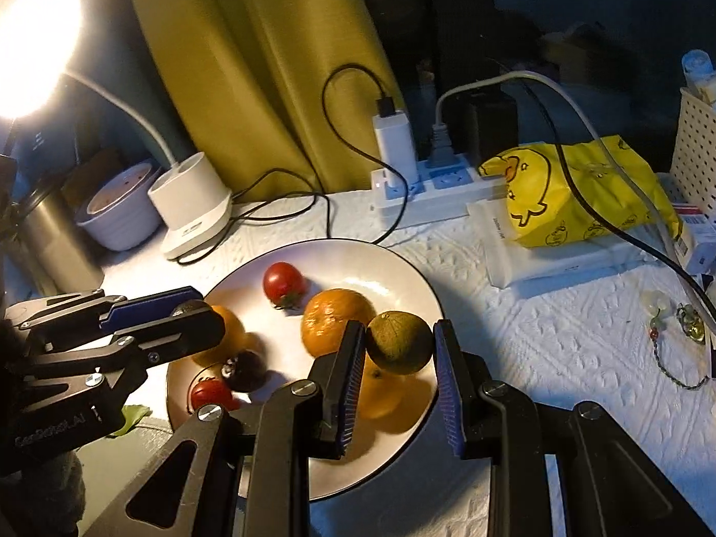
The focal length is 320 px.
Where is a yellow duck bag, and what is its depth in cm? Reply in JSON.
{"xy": [600, 190], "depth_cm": 16.7}
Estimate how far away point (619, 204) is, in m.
0.16
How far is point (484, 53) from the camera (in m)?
0.27
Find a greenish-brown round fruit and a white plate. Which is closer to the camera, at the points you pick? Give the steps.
Greenish-brown round fruit: pixel (400, 341), depth: about 11.0 cm
White plate: pixel (402, 270), depth: about 19.4 cm
Compare the depths: 11.0 < 19.4
Closer: greenish-brown round fruit
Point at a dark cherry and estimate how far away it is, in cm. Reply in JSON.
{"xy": [246, 370], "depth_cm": 15.0}
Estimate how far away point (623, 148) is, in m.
0.19
